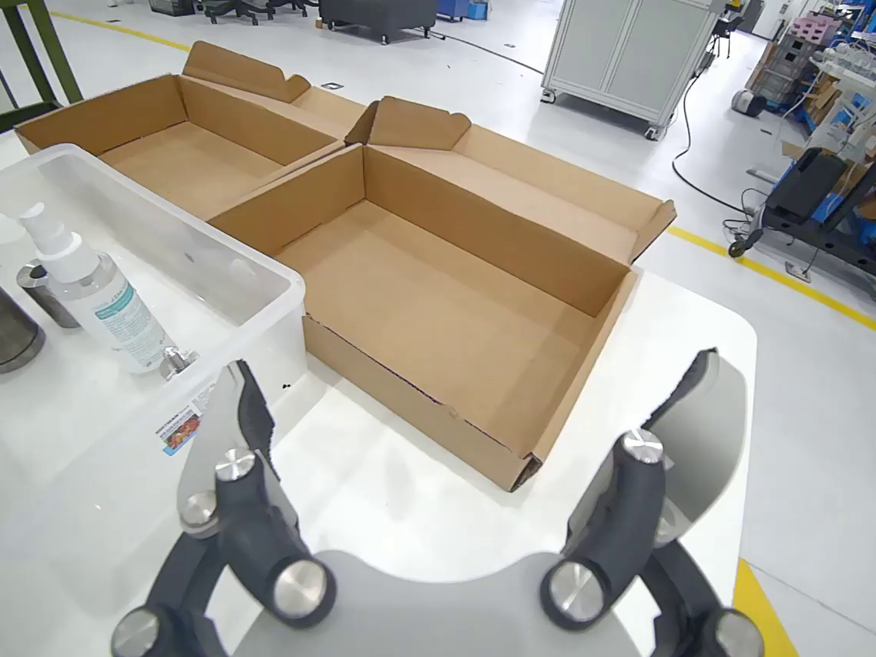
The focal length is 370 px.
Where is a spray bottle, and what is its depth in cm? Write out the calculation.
Position in the image: (88, 283)
Opposite edges: (67, 310), (117, 267)
Size in the image = √((117 - 67)² + (310 - 267)²) = 66 px
Actual size ≈ 4.0 cm
Distance = focal length · actual size / size in the image = 370 · 4.0 / 66 = 22.4 cm
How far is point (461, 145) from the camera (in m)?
0.564
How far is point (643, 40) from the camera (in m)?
1.992
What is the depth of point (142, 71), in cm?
201.9
